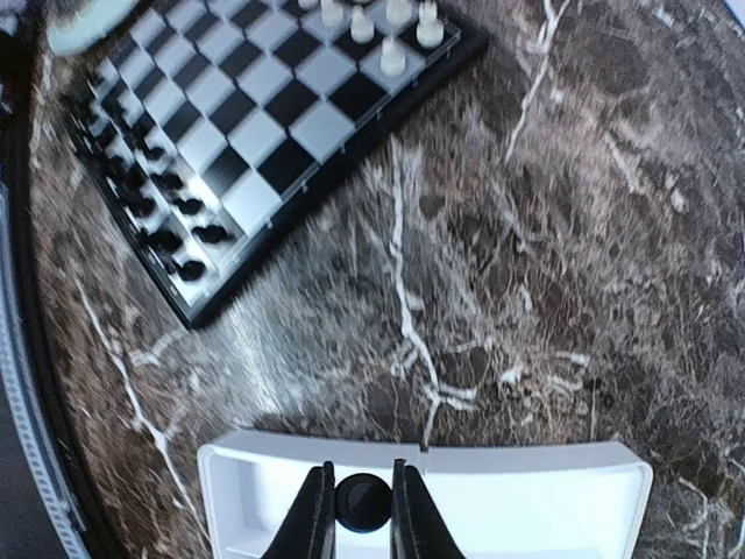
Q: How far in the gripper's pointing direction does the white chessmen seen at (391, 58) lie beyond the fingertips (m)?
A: 0.205 metres or so.
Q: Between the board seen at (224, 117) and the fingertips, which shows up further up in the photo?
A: In the photo, the board seen at (224, 117) appears further up.
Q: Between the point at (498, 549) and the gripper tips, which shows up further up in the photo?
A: In the photo, the gripper tips appear further up.
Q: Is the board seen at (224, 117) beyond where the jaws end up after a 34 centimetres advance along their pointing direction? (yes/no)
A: No
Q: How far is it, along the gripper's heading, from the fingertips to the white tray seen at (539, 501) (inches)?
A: I'd say 2.7 inches.
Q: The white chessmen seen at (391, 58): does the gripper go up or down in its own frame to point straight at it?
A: Move up.
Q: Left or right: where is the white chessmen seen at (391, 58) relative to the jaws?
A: Looks like right.
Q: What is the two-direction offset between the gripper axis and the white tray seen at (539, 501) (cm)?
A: It's 11.4 centimetres right and 13.3 centimetres down in the gripper's frame.
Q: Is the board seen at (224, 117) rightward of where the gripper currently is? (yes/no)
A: No
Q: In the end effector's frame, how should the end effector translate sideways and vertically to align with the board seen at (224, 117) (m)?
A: To center the board seen at (224, 117) on the tool axis, the gripper moves 0.099 metres left and 0.081 metres up.
